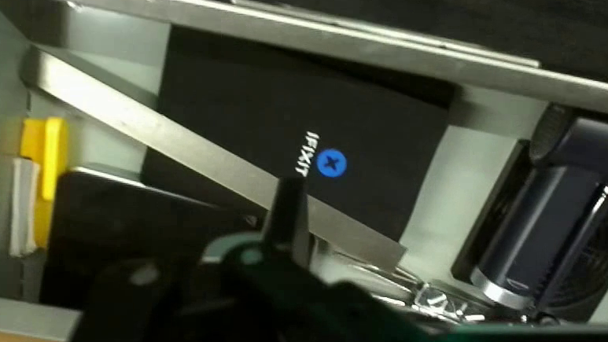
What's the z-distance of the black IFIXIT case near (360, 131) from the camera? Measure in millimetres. About 420 millimetres.
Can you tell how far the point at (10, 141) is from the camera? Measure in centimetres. About 42.8 centimetres.
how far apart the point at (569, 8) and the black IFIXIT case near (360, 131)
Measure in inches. About 37.1 inches.
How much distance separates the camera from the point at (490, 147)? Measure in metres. About 0.439 metres.
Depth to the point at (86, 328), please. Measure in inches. About 3.8 inches.
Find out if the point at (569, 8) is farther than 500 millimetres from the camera Yep.
